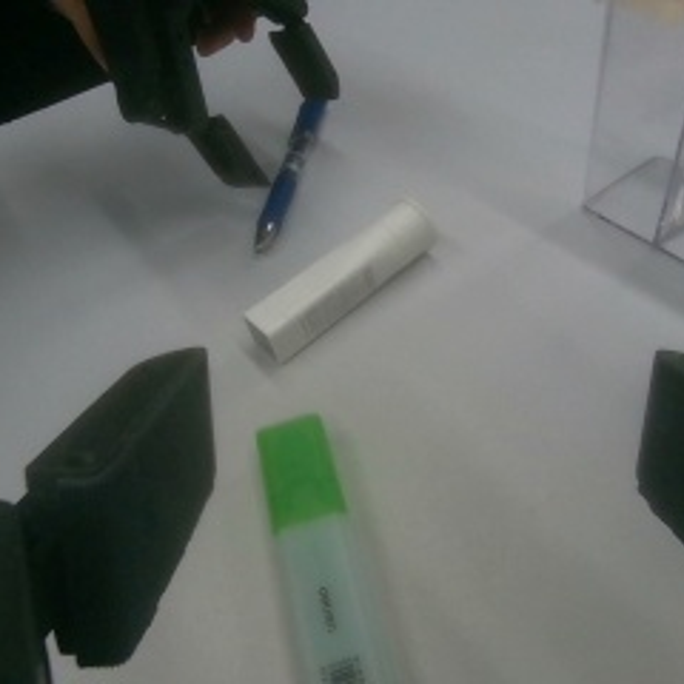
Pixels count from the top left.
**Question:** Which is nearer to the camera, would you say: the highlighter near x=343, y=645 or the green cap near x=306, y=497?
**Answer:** It looks like the highlighter is nearer.

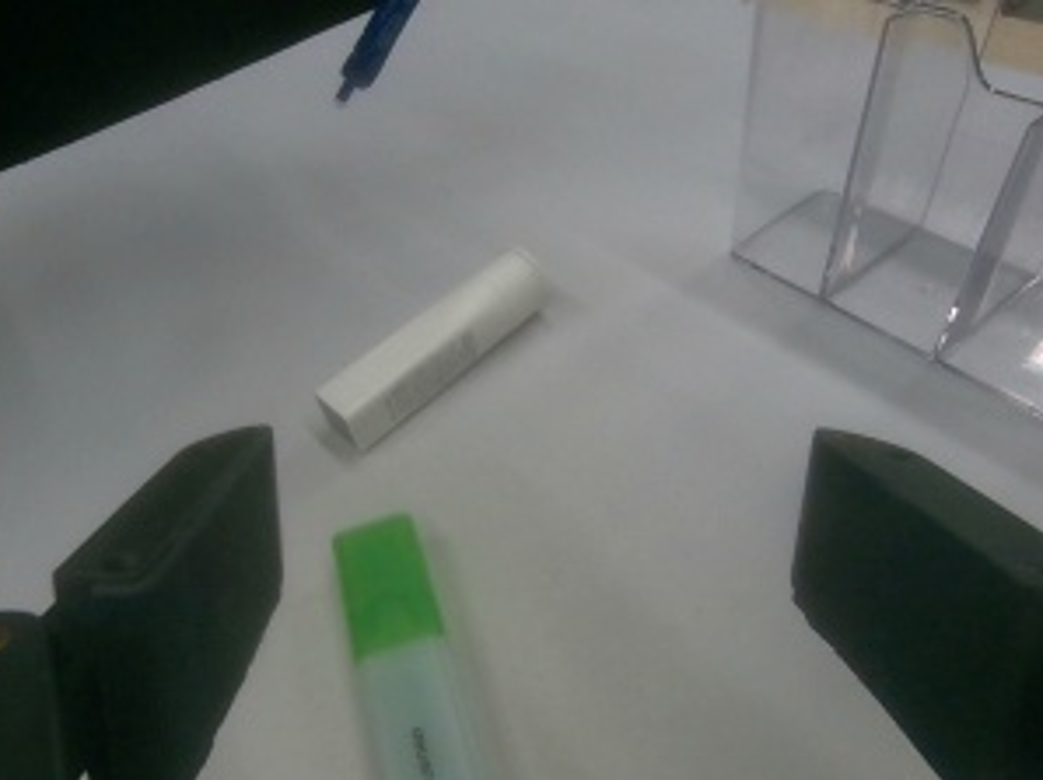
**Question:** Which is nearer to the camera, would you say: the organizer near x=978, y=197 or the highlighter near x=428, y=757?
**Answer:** It looks like the highlighter is nearer.

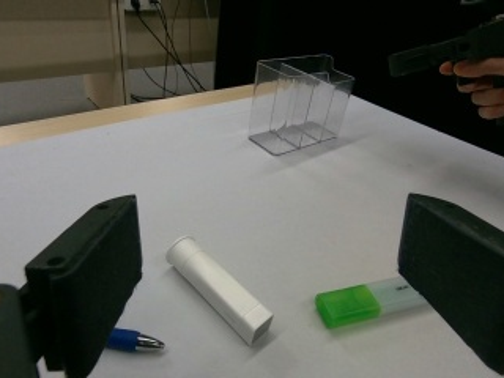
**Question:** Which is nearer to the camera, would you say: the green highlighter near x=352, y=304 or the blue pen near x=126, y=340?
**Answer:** It looks like the blue pen is nearer.

